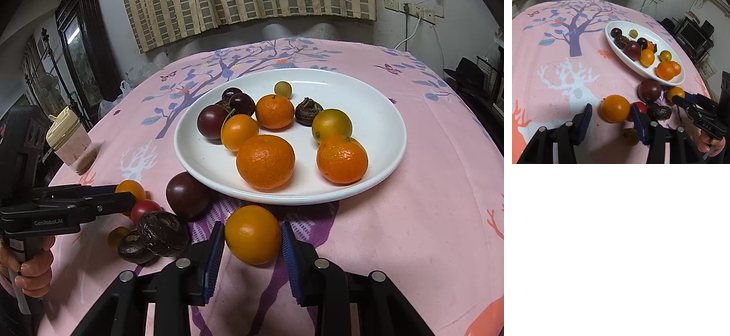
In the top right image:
- estimated 3D distance, the plum at (649, 90) to the pink printed tablecloth at (543, 76) (centimeters): 17
- the plum at (649, 90) distance from viewpoint (centimeters): 14
- the pink printed tablecloth at (543, 76) distance from viewpoint (centimeters): 13
